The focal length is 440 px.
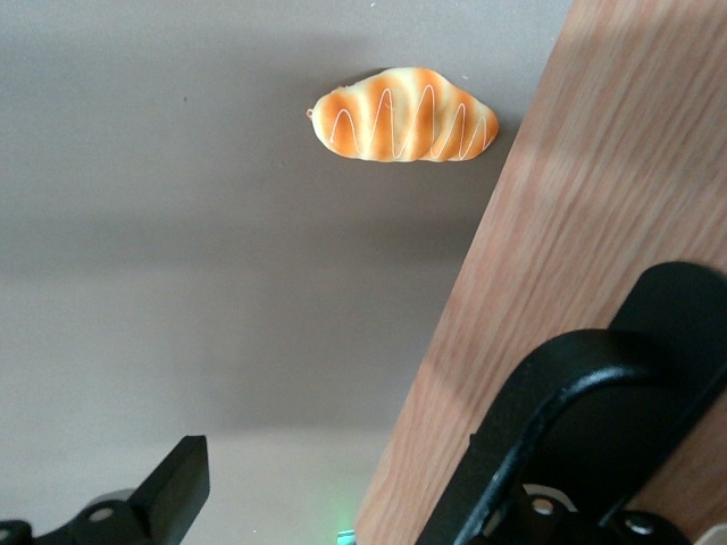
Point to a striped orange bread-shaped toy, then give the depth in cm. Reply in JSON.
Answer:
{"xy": [404, 112], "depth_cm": 28.4}

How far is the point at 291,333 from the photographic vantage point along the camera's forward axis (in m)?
0.396

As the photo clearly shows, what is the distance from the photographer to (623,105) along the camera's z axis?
0.363ft

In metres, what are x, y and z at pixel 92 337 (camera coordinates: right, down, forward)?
(-0.224, 0.048, 0.358)

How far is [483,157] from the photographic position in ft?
1.150

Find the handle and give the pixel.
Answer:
[568, 420]

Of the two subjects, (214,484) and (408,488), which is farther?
(214,484)

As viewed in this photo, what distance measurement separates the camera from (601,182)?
0.379 feet

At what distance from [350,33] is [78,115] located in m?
0.182

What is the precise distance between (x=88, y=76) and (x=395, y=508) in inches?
12.03

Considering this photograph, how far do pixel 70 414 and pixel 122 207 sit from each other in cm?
21.2

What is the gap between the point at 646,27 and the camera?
10.6 centimetres

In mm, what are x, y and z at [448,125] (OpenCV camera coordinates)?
(55, -104, 298)

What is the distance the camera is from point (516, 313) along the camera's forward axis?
0.143 metres

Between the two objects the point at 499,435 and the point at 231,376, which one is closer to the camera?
the point at 499,435

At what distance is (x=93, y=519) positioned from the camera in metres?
0.099

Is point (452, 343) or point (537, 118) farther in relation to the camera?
point (452, 343)

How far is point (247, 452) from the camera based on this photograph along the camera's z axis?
46.1cm

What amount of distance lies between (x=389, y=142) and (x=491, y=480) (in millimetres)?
235
